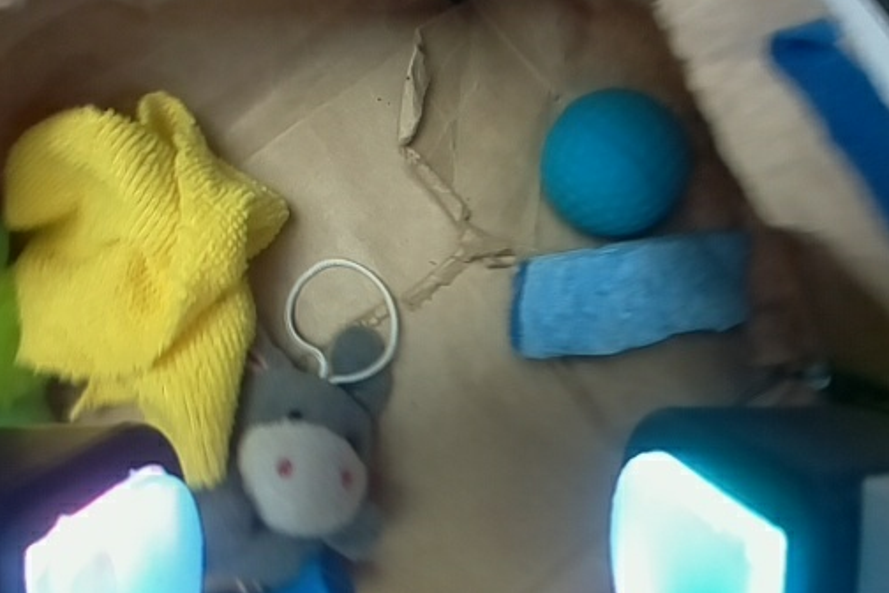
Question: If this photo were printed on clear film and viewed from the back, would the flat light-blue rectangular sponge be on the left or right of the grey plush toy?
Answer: left

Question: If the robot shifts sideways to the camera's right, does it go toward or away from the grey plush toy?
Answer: away from

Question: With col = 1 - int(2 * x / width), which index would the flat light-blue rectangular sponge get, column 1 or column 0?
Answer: column 0

